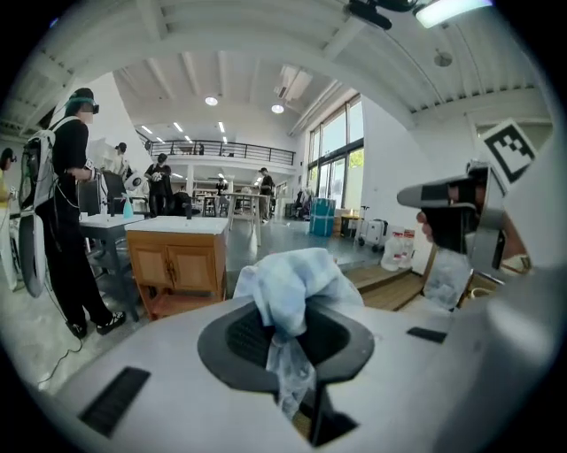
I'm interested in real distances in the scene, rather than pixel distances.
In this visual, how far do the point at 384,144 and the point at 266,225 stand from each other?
3.733 metres

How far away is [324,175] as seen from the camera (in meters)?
5.059

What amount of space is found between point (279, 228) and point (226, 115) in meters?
5.896

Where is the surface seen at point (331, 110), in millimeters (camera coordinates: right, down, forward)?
(1896, -4516, 4047)

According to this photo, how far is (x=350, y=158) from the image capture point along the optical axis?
12.239 feet

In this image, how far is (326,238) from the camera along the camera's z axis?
2.943 metres

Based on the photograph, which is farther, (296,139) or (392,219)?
(296,139)

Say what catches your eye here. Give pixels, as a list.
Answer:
- cloth (292, 287)

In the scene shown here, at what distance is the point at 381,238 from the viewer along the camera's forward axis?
78.85 inches

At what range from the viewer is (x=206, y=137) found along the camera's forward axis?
5.172 metres

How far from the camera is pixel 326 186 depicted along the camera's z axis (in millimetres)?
4947

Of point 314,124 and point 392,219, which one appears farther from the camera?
point 314,124

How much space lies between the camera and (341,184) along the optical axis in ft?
13.710

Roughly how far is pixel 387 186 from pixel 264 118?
625.6 cm

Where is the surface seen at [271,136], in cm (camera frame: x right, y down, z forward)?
(-55.9, -449.4, 594.7)

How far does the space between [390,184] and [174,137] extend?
845.5cm

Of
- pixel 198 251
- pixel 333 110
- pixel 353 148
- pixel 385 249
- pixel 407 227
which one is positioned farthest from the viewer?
pixel 333 110

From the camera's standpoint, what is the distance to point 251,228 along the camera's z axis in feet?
10.567
